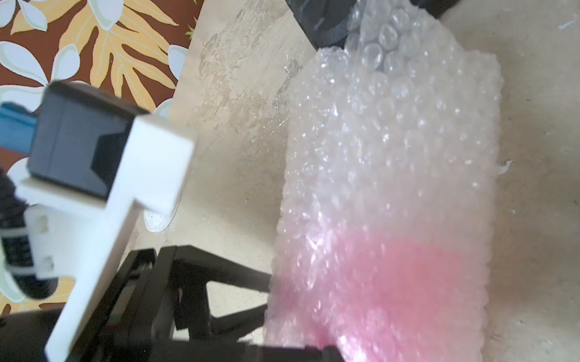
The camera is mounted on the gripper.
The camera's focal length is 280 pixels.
How far off is the spot at pixel column 136, row 22 from whoever took this picture in millimeters? Return JSON.
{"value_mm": 584}
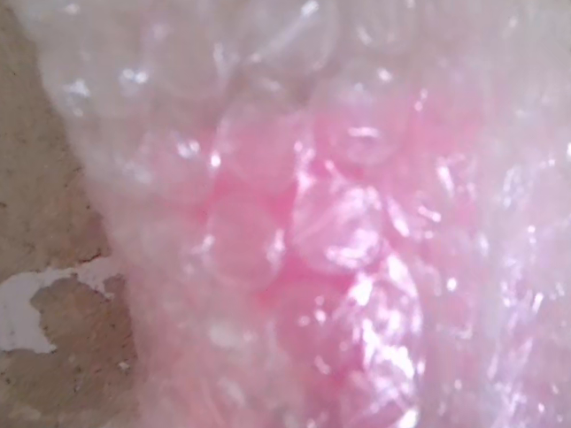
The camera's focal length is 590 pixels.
How far off is the spot at pixel column 103, row 293 from whoever took this picture in millimeters? Return JSON.
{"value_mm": 146}
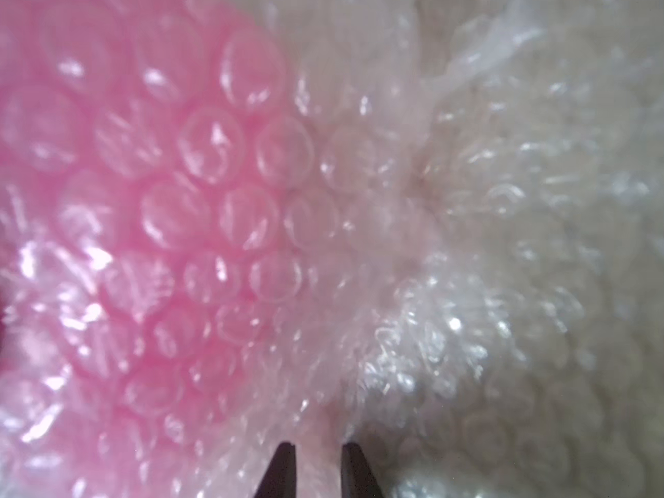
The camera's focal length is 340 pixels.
How far off is the spot at pixel column 488, row 136 from whoever took this picture in millimeters? Return JSON.
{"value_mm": 75}
